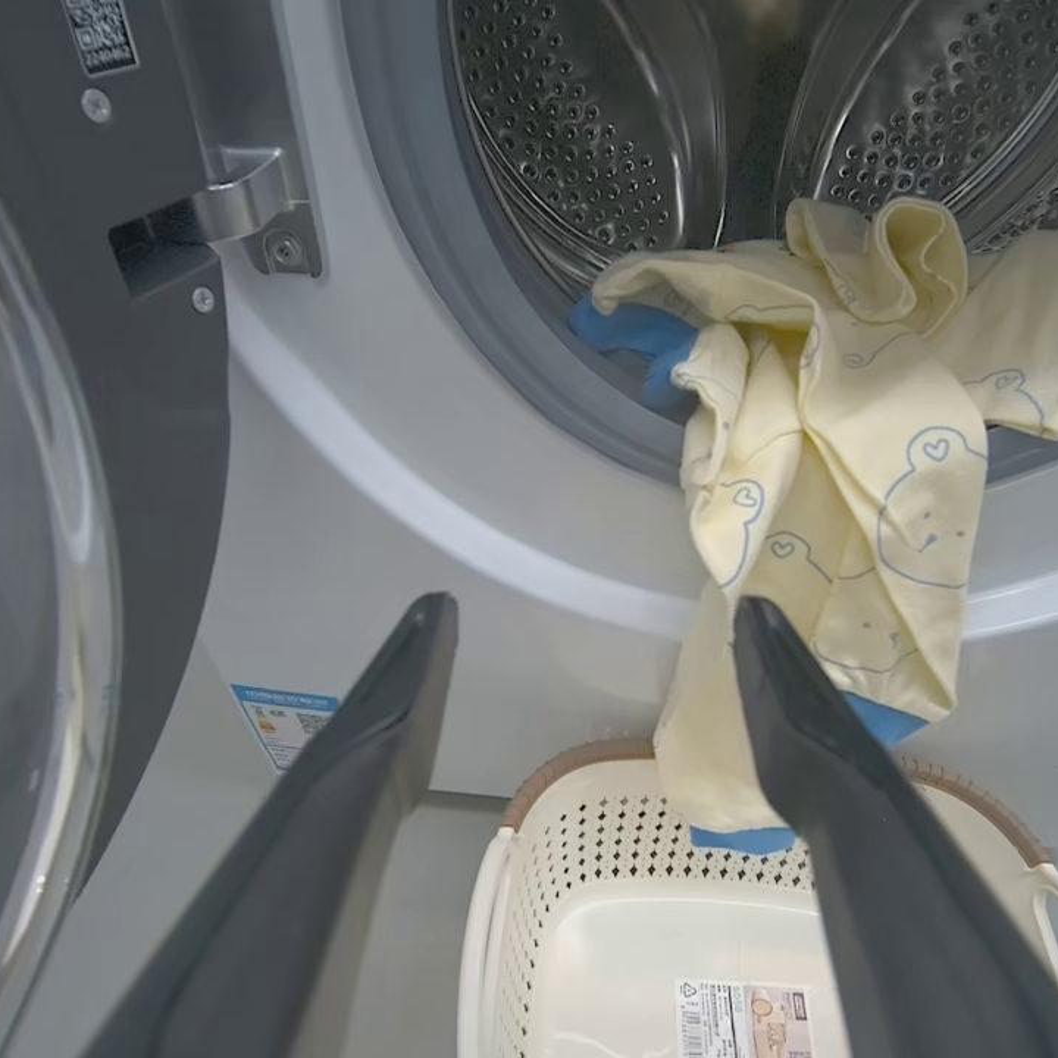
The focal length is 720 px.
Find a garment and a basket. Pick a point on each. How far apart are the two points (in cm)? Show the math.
Garment: at (879, 343), depth ~ 32.7 cm
Basket: at (617, 913), depth ~ 47.9 cm
Gap across the image ~ 36.4 cm
Depth gap = 47.9 - 32.7 = 15.2 cm
Straight-line distance = sqrt(gap across the image**2 + depth gap**2) = sqrt(36.4**2 + 15.2**2) = 39.4 cm
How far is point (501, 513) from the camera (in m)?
0.321
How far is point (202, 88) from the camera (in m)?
0.212
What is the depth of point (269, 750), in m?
0.451
